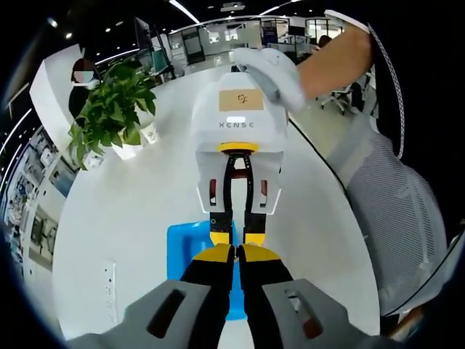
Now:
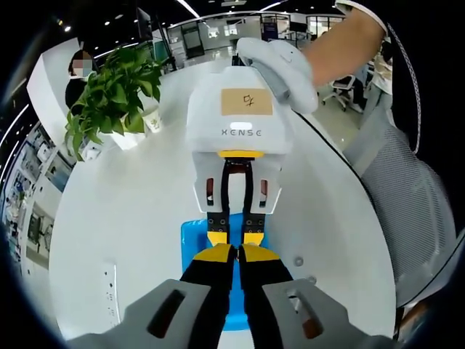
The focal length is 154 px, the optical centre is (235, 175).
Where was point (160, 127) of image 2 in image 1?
[156, 139]
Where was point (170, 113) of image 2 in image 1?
[165, 124]
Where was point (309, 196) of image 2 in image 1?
[286, 205]
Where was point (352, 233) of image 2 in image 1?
[329, 241]
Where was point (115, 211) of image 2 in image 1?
[116, 216]
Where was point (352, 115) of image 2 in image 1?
[351, 118]
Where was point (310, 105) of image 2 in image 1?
moved
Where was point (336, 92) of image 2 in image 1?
[334, 96]
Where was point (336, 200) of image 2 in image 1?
[314, 208]
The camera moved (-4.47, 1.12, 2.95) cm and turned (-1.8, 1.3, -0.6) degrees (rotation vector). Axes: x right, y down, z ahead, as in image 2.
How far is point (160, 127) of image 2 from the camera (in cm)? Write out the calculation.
In image 1: (156, 139)
Lens distortion: too large to triangulate
Depth by eye ≈ 47.6 cm
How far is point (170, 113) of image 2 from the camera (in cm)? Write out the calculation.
In image 1: (165, 124)
Lens distortion: too large to triangulate
Depth by eye ≈ 55.4 cm
